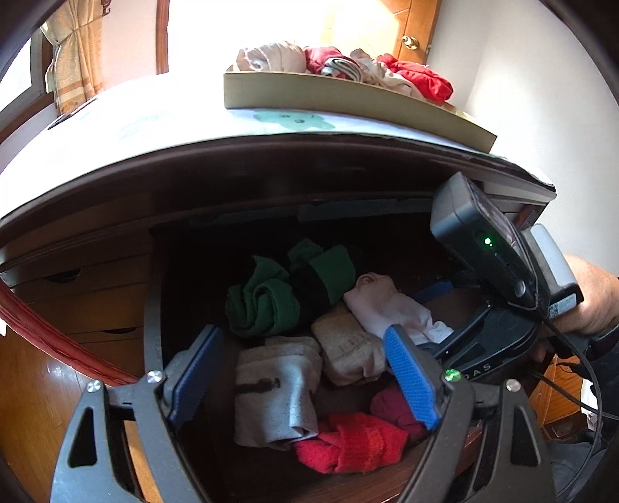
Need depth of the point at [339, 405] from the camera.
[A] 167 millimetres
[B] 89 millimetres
A
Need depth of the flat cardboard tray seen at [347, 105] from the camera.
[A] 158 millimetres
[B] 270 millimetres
A
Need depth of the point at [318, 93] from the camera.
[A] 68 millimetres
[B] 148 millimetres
B
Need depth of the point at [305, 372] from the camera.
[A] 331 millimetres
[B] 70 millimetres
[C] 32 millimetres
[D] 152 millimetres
D
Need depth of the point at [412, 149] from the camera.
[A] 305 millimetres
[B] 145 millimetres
B
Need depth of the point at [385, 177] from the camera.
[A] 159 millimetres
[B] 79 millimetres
A
